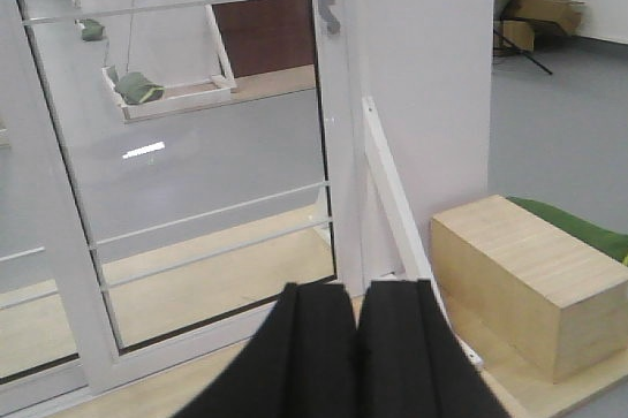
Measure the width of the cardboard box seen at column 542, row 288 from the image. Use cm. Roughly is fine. 31 cm
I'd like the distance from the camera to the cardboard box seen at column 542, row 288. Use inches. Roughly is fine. 49 in
